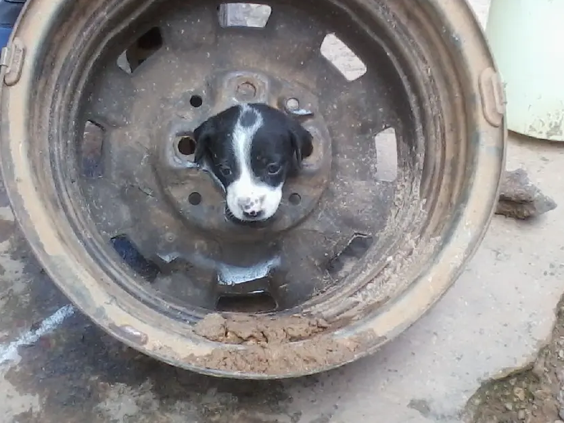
Set the gripper width for the small rock at [522, 197]: how wide is it? Reply in plain English.
roughly 4.7 cm

Tell me the width of the puppy at [251, 158] in the real world. Reply in plain English.
Roughly 9.5 cm.

